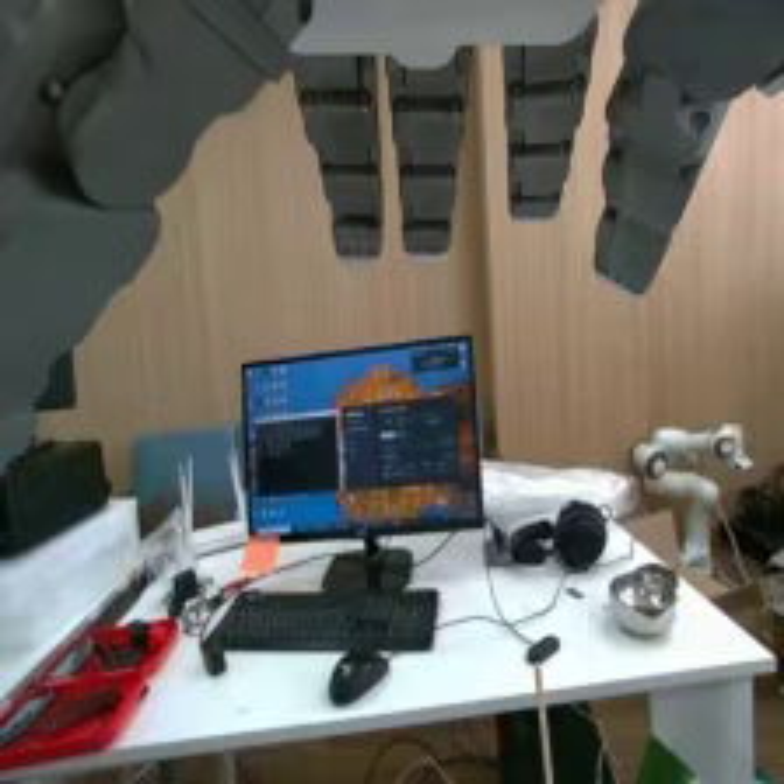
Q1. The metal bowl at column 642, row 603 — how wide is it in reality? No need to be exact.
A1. 11cm

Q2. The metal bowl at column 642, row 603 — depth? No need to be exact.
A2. 81cm

